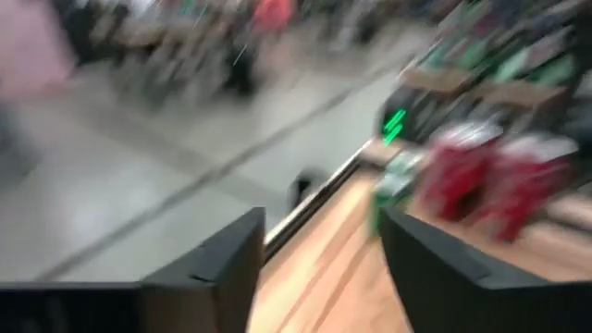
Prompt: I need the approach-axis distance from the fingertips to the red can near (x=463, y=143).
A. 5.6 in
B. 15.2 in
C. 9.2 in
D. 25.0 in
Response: C

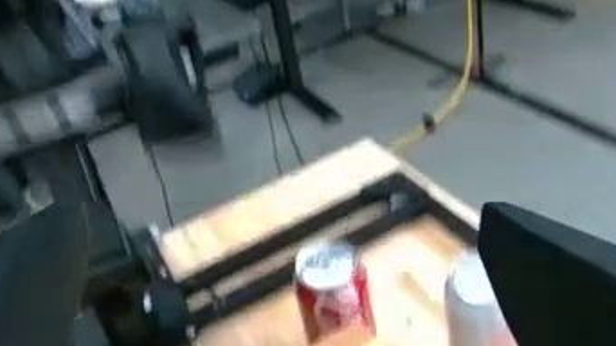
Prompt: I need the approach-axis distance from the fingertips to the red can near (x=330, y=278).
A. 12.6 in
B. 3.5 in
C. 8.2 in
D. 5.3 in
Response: A

